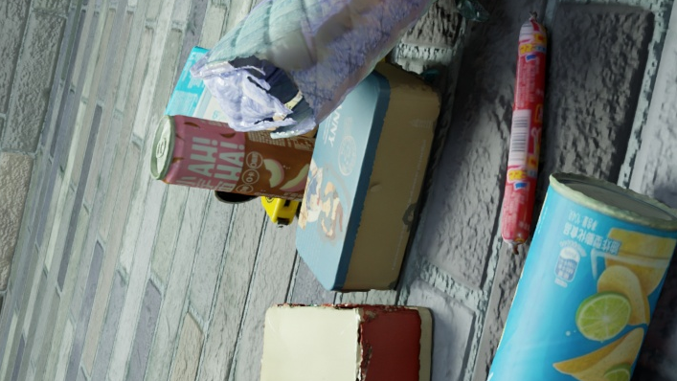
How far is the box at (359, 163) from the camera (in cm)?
66.5
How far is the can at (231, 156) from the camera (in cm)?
74.5
